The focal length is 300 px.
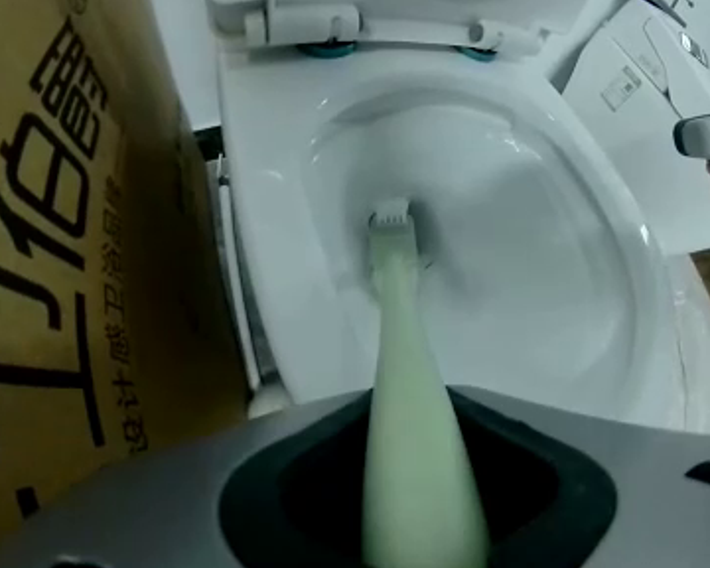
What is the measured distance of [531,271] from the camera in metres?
0.305

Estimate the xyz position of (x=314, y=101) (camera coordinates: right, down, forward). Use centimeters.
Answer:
(-3.3, -13.3, 19.7)

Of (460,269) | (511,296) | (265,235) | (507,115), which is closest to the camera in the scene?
(265,235)

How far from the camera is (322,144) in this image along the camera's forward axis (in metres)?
0.234

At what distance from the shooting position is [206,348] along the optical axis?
0.337 meters

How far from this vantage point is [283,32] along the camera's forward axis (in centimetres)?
17.2

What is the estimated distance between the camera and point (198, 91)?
1.440 ft

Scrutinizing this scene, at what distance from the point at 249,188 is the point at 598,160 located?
32.7cm

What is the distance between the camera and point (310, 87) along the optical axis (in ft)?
0.652

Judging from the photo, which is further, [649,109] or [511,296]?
[649,109]

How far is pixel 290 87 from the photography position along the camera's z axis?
196 mm

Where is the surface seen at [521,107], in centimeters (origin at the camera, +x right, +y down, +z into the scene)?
(17.2, -18.5, 24.9)

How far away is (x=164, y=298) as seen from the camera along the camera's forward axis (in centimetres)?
25.7

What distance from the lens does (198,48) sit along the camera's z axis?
0.364 metres

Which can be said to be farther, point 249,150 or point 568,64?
point 568,64

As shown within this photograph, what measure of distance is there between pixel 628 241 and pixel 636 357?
4.48 inches

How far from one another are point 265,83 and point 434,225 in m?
0.279

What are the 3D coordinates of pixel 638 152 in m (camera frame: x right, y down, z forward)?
(0.626, -0.280, 0.446)

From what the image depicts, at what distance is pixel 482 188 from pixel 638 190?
0.531 metres

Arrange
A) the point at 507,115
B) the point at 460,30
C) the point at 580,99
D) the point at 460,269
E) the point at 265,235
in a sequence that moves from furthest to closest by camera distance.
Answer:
1. the point at 580,99
2. the point at 460,269
3. the point at 507,115
4. the point at 460,30
5. the point at 265,235

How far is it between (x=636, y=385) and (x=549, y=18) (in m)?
0.363

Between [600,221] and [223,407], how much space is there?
45.7 centimetres

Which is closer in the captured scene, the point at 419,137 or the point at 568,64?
the point at 419,137
